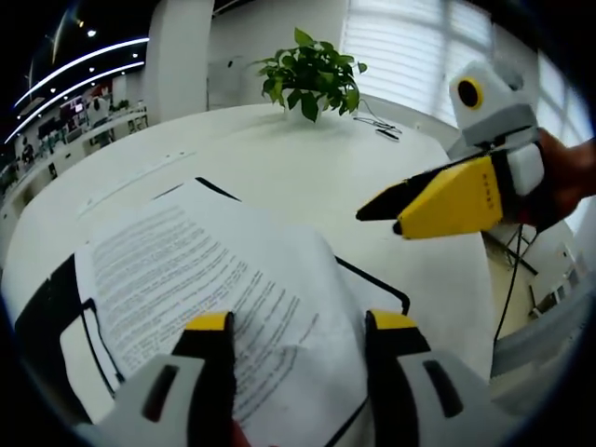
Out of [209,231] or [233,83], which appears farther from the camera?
[233,83]

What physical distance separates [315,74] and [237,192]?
52.7cm

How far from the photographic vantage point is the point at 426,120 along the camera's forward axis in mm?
1565

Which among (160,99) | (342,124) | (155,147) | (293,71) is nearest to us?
(155,147)

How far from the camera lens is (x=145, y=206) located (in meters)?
0.20

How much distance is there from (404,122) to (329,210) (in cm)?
214.1

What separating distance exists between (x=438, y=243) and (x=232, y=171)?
325mm

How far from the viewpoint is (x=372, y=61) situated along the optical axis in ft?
4.94

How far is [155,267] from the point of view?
136mm

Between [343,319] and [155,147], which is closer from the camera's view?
[343,319]

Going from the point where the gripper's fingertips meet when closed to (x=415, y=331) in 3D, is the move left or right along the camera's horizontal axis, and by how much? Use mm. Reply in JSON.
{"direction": "right", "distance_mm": 53}

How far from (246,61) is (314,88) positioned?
2.66 meters

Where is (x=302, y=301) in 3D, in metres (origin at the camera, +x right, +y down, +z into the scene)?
(0.002, 0.057, 0.136)

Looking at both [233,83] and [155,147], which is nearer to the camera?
[155,147]

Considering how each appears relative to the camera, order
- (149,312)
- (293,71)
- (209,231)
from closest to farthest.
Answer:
(149,312)
(209,231)
(293,71)

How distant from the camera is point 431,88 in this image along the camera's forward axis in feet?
4.36

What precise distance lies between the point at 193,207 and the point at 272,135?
35.3cm

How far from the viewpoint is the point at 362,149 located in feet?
1.57

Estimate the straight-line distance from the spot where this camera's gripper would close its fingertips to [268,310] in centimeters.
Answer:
2.8

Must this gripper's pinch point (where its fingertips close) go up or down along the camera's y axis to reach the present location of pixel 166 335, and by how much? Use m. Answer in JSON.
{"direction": "down", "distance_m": 0.019}

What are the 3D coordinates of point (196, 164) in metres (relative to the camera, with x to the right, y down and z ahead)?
(-0.189, -0.108, 0.313)

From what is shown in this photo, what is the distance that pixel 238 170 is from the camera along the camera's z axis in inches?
11.89

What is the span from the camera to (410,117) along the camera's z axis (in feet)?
5.44

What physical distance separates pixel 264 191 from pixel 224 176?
3.07 inches

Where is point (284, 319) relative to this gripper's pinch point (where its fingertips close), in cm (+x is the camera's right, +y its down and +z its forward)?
(-1.4, 0.7, 0.7)

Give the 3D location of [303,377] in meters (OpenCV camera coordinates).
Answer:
(0.002, 0.093, 0.092)

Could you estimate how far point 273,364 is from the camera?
0.318 feet
